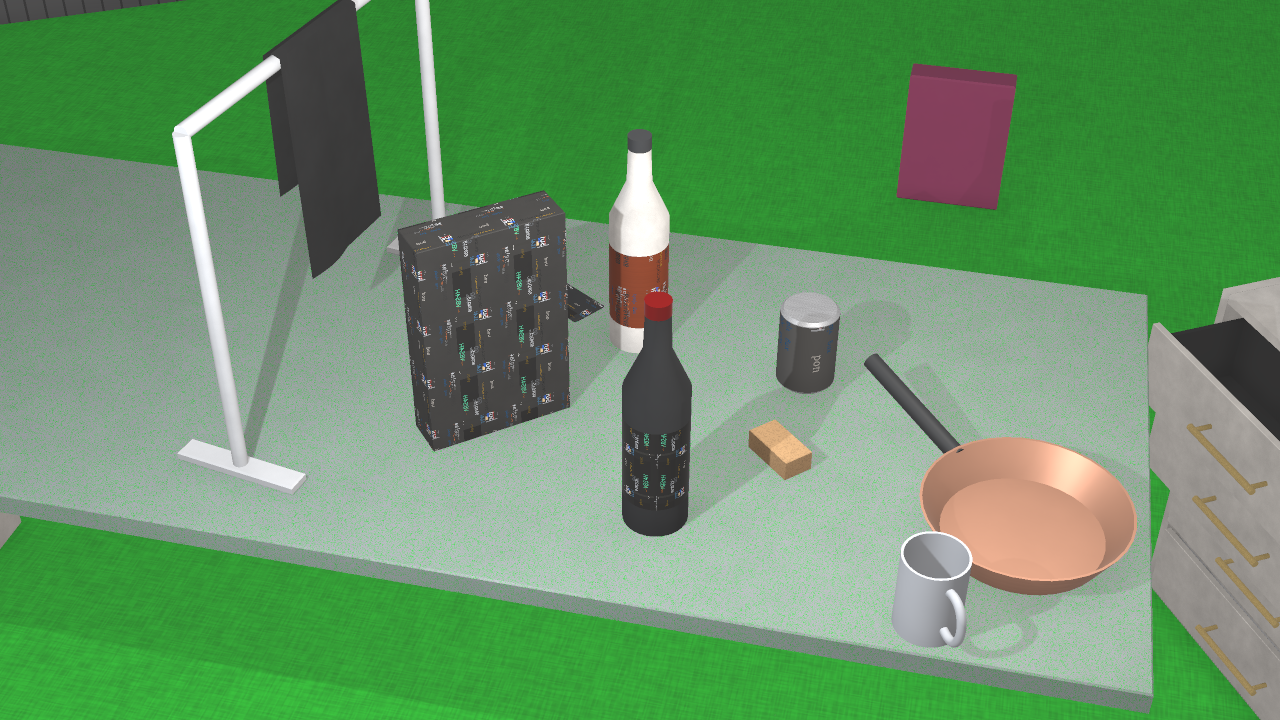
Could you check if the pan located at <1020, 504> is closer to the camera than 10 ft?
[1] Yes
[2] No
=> [1]
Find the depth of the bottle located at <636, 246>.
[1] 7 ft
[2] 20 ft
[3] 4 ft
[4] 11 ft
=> [1]
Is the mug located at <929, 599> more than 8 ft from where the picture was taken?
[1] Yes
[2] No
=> [2]
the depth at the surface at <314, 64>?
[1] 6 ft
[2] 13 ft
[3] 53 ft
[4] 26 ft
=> [1]
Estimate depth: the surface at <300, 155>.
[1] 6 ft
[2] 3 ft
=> [1]
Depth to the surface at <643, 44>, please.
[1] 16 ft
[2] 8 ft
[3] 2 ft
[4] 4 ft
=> [1]
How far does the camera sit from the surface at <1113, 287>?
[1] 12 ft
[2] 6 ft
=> [1]
